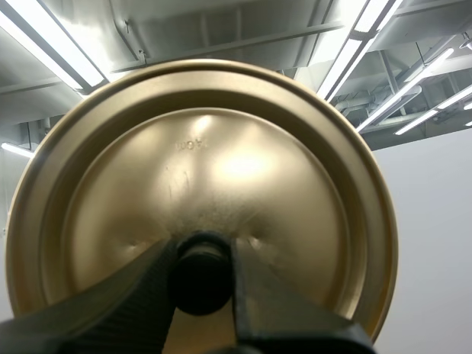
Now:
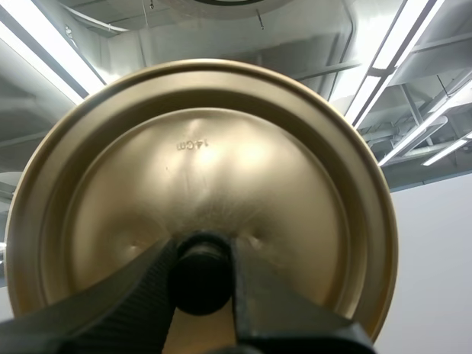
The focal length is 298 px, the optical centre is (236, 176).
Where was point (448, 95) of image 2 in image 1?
[425, 64]
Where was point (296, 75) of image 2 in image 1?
[277, 35]
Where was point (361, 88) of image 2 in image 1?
[341, 53]
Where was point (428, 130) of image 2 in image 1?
[403, 99]
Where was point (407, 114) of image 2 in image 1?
[384, 83]
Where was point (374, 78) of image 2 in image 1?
[354, 42]
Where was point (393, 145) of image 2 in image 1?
[369, 113]
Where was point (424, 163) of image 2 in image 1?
[396, 132]
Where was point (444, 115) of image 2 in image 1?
[419, 85]
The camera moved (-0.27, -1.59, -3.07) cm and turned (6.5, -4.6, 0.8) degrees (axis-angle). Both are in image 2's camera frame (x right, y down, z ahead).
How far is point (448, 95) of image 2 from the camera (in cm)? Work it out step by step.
Same point in image 1: (425, 64)
Lens distortion: small
With the camera's turn undone = (425, 64) rotated by (-6.5, 4.6, -0.8) degrees = (451, 93)
Shift in x = 451 - 448 = 3 px, too small to triangulate
Estimated depth ≈ 333.5 cm
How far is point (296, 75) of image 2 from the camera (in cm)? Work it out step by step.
Same point in image 1: (277, 35)
Lens distortion: small
With the camera's turn undone = (277, 35) rotated by (-6.5, 4.6, -0.8) degrees = (298, 72)
Shift in y = 72 - 75 = -3 px, too small to triangulate
Estimated depth ≈ 205.3 cm
